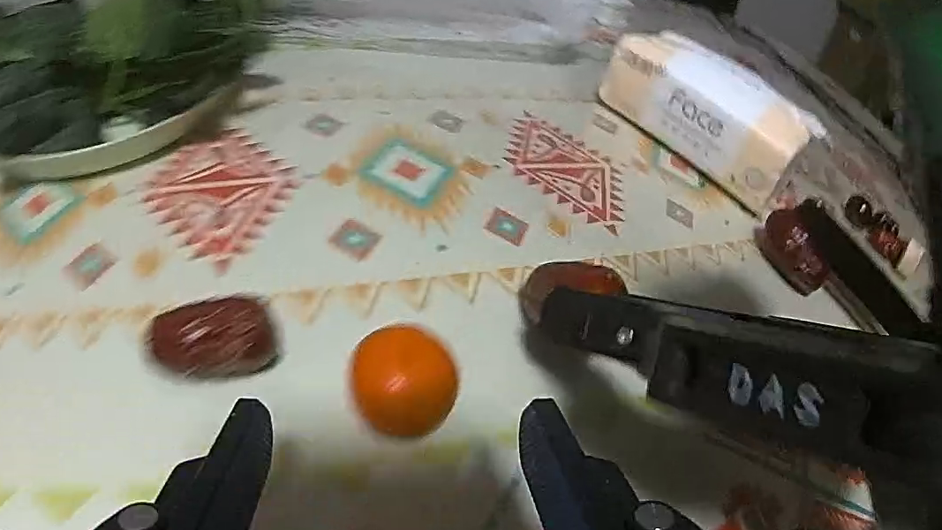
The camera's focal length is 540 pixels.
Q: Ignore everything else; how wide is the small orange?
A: 33 millimeters
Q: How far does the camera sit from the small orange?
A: 153 millimeters
